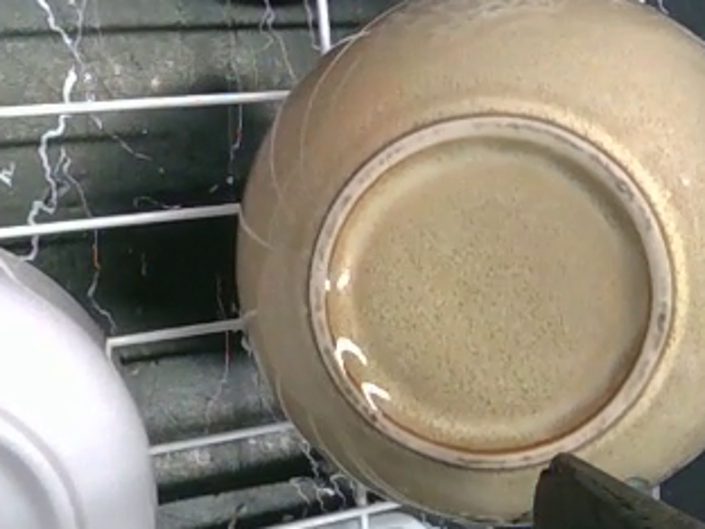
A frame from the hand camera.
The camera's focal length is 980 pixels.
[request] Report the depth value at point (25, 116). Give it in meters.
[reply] 0.246
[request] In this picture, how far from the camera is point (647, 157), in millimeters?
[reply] 161
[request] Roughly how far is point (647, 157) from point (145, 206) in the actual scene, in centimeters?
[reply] 14.4
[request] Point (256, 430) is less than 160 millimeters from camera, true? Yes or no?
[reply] No
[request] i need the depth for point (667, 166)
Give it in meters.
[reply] 0.162
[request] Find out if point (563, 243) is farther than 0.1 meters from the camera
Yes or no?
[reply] Yes
